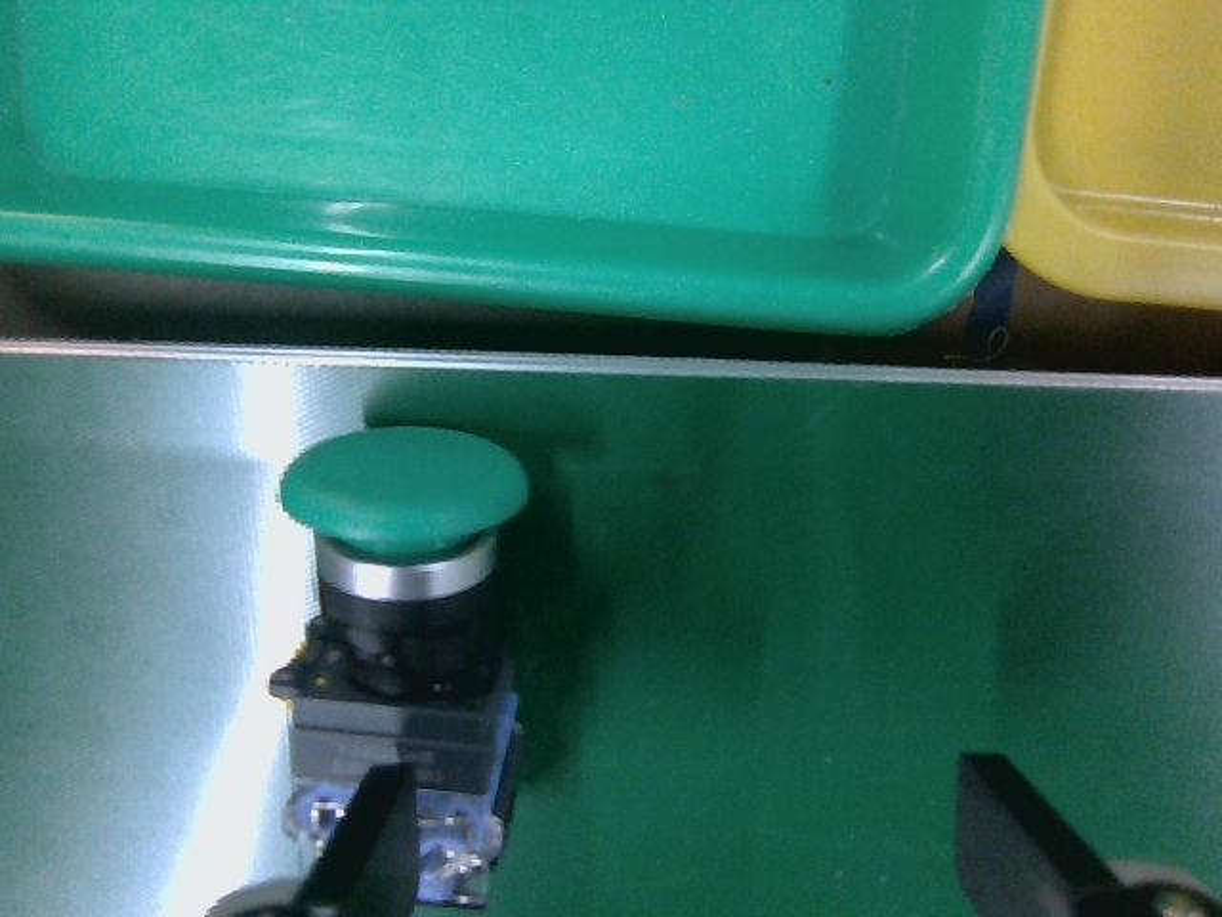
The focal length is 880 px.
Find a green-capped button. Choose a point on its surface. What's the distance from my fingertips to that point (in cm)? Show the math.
Where the fingertips would meet: pixel (682, 784), depth ≈ 16.0 cm
Green-capped button: pixel (401, 495), depth ≈ 13.6 cm
Ahead = object depth − fingertip depth = 13.6 − 16.0 = -2.4 cm
Right of the fingertips ≈ -4.5 cm
Down from the fingertips ≈ -5.3 cm
Distance = √(ahead² + right² + down²) = √((-2.4)² + (-4.5)² + (-5.3)²) = 7.4 cm
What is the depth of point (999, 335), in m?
0.22
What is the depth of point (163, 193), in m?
0.21
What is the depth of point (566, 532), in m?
0.16
